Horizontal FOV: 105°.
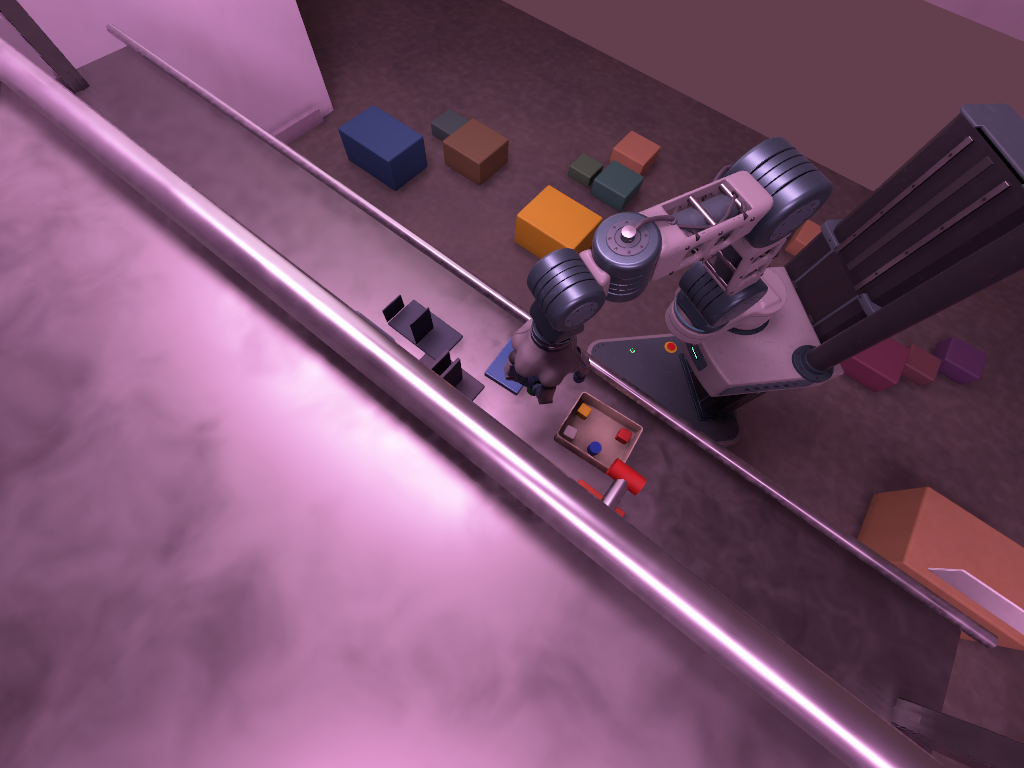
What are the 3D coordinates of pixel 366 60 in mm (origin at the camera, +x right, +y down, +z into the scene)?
(-907, -2016, 2448)

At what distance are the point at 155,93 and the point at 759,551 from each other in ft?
6.668

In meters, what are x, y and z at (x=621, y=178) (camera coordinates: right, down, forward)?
(0.573, -1.075, 2.054)

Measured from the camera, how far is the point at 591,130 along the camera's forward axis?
2.333 metres

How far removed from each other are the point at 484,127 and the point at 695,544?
2177 millimetres

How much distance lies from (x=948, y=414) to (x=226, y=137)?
2975mm

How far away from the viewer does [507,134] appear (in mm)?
2273

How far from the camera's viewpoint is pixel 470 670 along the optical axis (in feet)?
0.683

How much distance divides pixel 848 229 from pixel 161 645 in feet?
3.853

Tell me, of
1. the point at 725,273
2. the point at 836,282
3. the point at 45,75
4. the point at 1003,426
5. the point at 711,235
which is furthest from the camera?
the point at 1003,426

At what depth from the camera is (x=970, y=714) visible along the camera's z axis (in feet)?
4.357

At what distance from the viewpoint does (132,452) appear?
0.239m

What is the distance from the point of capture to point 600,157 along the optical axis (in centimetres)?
225.0

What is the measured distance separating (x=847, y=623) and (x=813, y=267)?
2.446ft

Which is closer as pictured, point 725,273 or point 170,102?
point 725,273

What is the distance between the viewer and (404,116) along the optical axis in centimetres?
227.6

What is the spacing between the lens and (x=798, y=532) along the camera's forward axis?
2.673 feet

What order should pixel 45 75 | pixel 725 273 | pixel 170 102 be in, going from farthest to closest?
pixel 170 102, pixel 725 273, pixel 45 75

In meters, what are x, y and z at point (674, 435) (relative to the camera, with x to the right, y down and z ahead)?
(0.363, 0.115, 0.878)

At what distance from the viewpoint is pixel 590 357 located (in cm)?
87.3

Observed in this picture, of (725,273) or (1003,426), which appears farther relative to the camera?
(1003,426)

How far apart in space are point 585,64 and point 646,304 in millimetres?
1857
